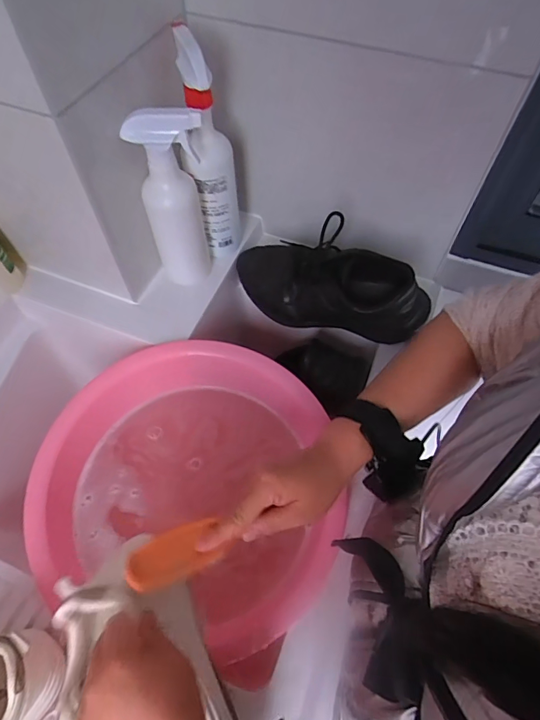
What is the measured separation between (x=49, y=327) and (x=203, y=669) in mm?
497

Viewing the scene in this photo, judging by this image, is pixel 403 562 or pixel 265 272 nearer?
pixel 403 562

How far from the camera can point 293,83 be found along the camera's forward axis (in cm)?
52.9

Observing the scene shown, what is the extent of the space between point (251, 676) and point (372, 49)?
0.662 m

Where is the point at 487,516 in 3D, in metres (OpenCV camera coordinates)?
(0.118, 0.085, 0.228)

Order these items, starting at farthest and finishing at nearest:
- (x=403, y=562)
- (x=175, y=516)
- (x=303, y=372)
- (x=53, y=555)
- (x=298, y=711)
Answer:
1. (x=303, y=372)
2. (x=175, y=516)
3. (x=53, y=555)
4. (x=298, y=711)
5. (x=403, y=562)

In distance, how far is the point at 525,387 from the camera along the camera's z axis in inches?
9.70

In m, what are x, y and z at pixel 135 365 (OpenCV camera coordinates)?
(-0.174, 0.007, 0.547)

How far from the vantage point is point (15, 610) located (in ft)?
1.512

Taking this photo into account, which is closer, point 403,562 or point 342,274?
point 403,562

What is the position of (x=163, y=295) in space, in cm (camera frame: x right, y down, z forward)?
(-15.5, -9.4, 61.4)

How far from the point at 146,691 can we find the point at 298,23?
1.982ft

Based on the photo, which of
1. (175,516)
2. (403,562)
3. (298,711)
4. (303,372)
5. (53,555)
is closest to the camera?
(403,562)

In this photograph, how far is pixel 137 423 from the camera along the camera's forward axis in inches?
22.92

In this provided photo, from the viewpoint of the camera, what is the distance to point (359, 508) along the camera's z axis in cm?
49.9

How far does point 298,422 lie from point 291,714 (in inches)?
11.89

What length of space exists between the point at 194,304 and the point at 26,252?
0.251 metres

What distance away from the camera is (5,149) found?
1.466ft

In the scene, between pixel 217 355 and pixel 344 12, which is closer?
pixel 344 12

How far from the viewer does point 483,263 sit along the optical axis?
69.7 centimetres

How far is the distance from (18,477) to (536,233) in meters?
0.852

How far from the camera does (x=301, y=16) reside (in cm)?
44.1

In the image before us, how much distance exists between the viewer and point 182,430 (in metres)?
0.577
